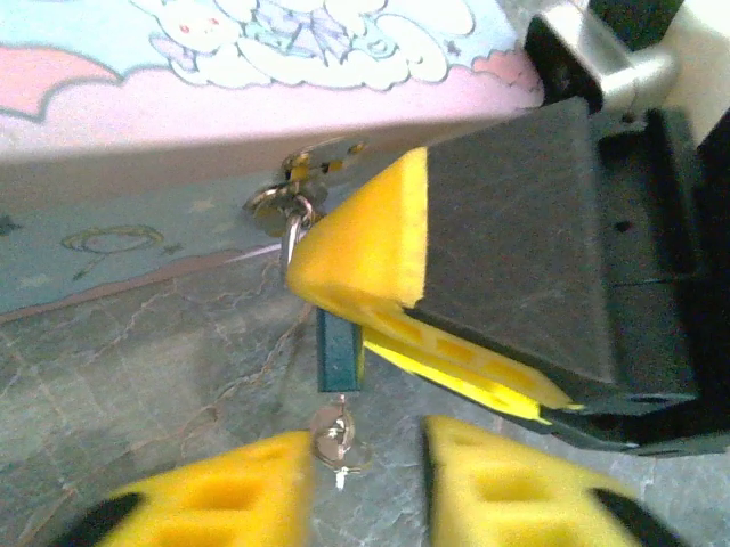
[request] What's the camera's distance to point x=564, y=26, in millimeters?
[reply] It's 128 millimeters away.
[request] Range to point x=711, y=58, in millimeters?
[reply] Somewhere near 108 millimeters.
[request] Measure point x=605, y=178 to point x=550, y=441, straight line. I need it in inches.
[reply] Around 5.3 inches.
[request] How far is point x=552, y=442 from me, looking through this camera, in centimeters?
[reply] Roughly 19.0 centimeters.
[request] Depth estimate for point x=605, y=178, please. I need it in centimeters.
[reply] The camera is 9.6 centimeters from point x=605, y=178.
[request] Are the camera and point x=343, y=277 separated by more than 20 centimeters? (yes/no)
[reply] No.
